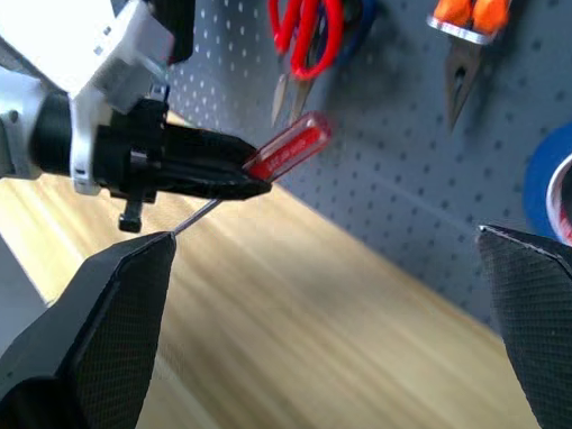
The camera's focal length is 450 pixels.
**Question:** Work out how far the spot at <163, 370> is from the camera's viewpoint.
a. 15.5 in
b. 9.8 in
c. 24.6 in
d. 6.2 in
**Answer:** a

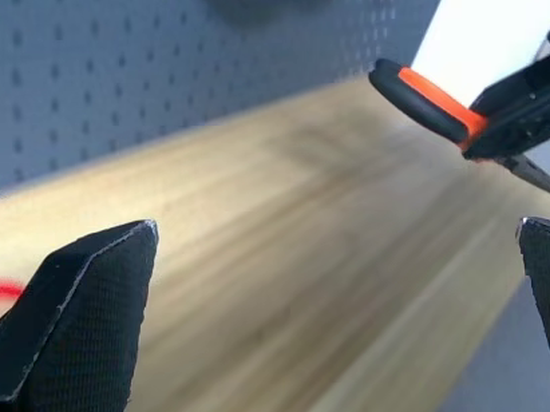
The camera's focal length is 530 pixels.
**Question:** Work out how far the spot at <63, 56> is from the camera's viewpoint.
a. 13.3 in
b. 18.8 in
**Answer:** a

